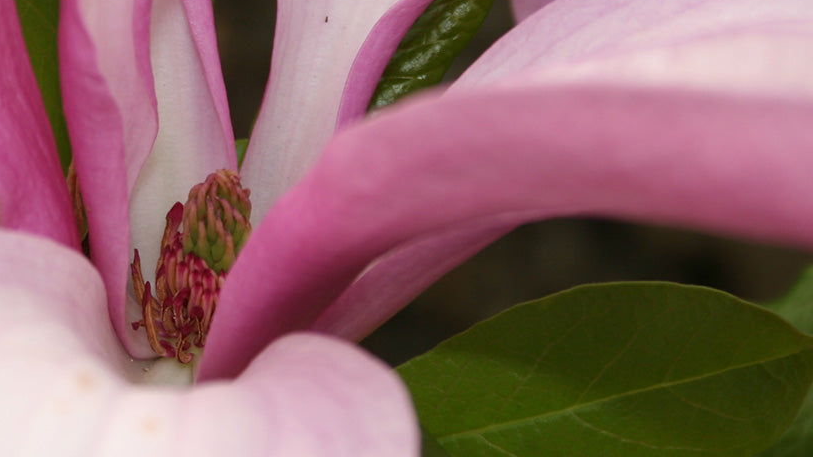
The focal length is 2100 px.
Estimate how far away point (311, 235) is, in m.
0.216
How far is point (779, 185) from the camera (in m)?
0.184
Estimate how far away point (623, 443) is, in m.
0.263
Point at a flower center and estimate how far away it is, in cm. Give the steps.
Position in the image: (193, 264)
Endpoints: (159, 355), (229, 170)
Apparent size = sqrt((229 - 159)**2 + (355 - 170)**2) = 198 px
True size ~ 2.5 cm
Depth = focal length * true size / apparent size = 2100 * 2.5 / 198 = 26.5 cm
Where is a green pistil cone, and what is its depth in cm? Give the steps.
Position in the image: (217, 219)
Endpoints: (211, 269), (224, 170)
Apparent size = sqrt((224 - 211)**2 + (269 - 170)**2) = 100 px
True size ~ 1.2 cm
Depth = focal length * true size / apparent size = 2100 * 1.2 / 100 = 25.2 cm
